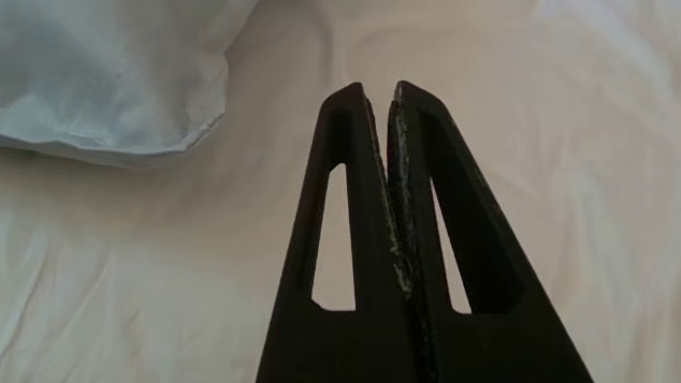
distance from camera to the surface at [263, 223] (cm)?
Approximately 36.1 cm.
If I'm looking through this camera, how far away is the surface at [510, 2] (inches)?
Around 21.2 in.
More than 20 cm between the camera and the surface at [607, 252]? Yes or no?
yes
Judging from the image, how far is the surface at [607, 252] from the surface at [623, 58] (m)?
Close to 0.190 m.
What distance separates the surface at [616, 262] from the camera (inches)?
Depth: 14.1 in.
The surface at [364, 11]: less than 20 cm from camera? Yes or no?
no
